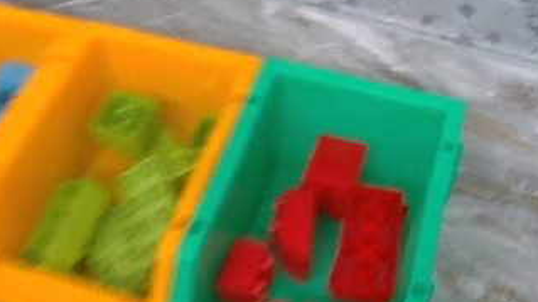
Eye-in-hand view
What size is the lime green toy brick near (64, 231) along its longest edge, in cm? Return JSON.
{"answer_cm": 5.9}
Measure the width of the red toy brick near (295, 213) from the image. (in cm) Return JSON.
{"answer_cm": 2.5}
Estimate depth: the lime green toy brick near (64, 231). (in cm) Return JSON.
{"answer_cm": 38.4}
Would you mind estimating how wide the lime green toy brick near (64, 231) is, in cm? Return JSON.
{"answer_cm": 3.3}
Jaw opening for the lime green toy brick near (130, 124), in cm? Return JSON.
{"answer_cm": 3.8}
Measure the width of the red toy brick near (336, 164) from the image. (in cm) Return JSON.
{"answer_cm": 3.2}
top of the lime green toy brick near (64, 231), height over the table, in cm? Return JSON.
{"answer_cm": 4.2}
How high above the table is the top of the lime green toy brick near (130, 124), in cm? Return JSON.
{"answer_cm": 4.9}
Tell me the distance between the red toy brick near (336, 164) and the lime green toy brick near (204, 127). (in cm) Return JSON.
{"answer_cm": 9.3}
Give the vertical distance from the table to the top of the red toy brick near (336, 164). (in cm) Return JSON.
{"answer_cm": 3.7}
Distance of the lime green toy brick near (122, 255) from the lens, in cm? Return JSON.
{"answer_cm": 39.9}
